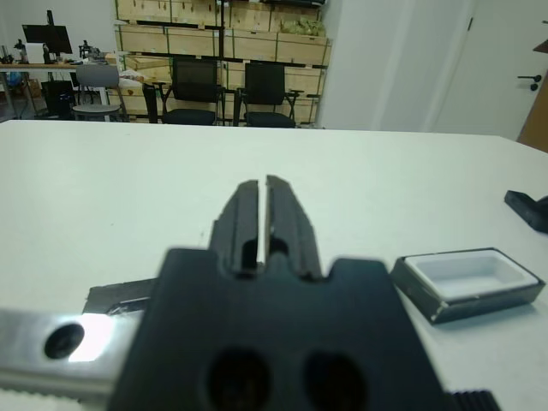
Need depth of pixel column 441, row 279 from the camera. 8.1 inches
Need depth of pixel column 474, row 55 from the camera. 80.5 inches
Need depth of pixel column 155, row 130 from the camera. 21.6 inches
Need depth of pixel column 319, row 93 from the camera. 101.0 inches
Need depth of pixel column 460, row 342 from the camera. 6.4 inches
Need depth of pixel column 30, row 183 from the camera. 12.2 inches
